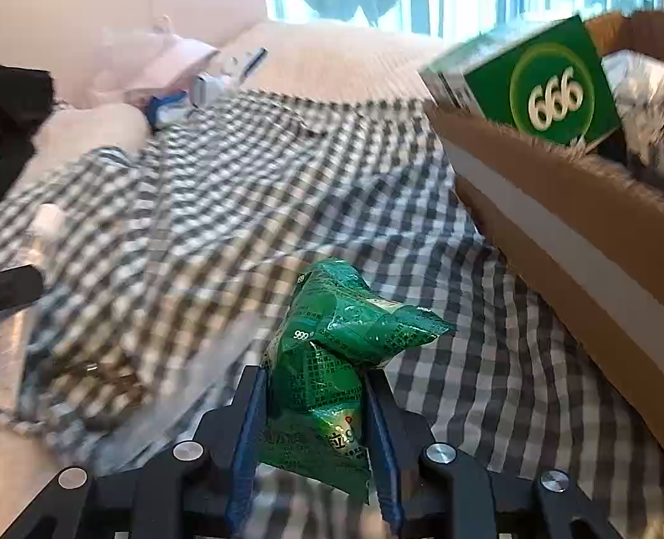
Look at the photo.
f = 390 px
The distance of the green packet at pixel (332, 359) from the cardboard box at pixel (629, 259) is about 0.10 metres.
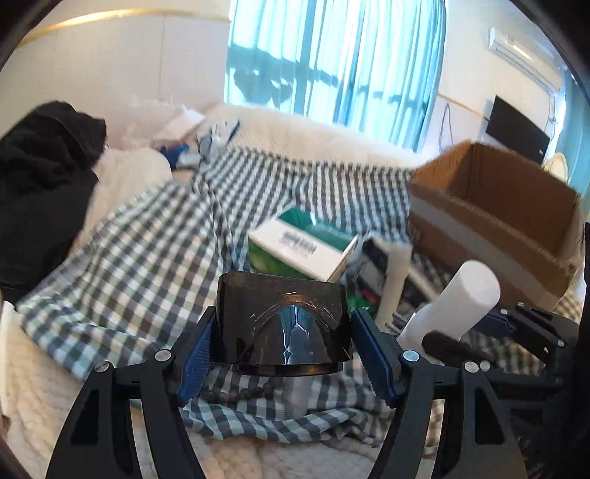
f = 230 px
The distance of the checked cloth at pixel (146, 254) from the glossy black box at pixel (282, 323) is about 0.18 metres.
